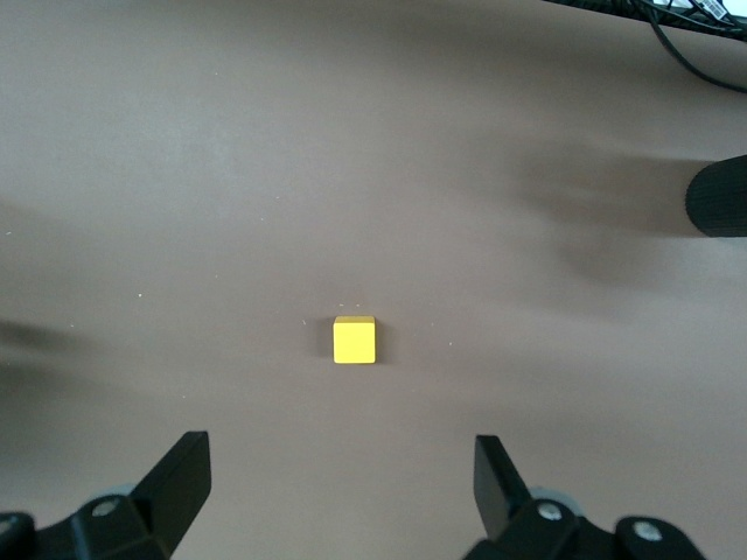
Prompt: Tell me how wide the yellow block is.
Response: 5.3 centimeters.

Prompt: From where this photo was taken, how far away is the yellow block?
Response: 54.1 centimeters.

